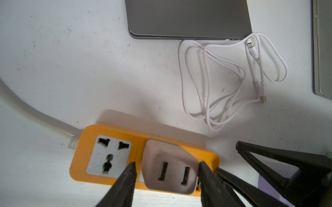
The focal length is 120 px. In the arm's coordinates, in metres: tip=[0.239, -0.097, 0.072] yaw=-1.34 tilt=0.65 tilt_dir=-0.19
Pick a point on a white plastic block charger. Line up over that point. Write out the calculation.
White plastic block charger: at (168, 161)
Going straight down, the gripper lands at: (165, 167)
Gap right in the picture ~ -0.001 m
Gap up in the picture ~ 0.008 m
Picture right, in the arm's axes = (cos(yaw), sin(yaw)) = (cos(-1.34), sin(-1.34)) = (0.229, -0.973)
Picture up, in the arm's axes = (-sin(yaw), cos(yaw)) = (0.973, 0.229)
Move = gap right * picture right + gap up * picture up = -0.001 * (0.229, -0.973) + 0.008 * (0.973, 0.229) = (0.008, 0.003) m
New position = tip + move = (0.239, -0.097) + (0.008, 0.003) = (0.247, -0.094) m
Distance to move = sqrt(0.008**2 + 0.003**2) = 0.009 m
Already lined up (within 0.02 m)? 0.009 < 0.02, so yes
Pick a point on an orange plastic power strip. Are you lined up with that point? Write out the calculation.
Orange plastic power strip: at (81, 152)
Going straight down, the gripper lands at: (165, 167)
Gap right in the picture ~ -0.071 m
Gap up in the picture ~ 0.008 m
Picture right, in the arm's axes = (cos(yaw), sin(yaw)) = (cos(-1.34), sin(-1.34)) = (0.229, -0.973)
Picture up, in the arm's axes = (-sin(yaw), cos(yaw)) = (0.973, 0.229)
Move = gap right * picture right + gap up * picture up = -0.071 * (0.229, -0.973) + 0.008 * (0.973, 0.229) = (-0.008, 0.071) m
New position = tip + move = (0.239, -0.097) + (-0.008, 0.071) = (0.231, -0.026) m
Distance to move = sqrt((-0.008)**2 + 0.071**2) = 0.071 m
Lined up (within 0.02 m)? 0.071 >= 0.02, so no
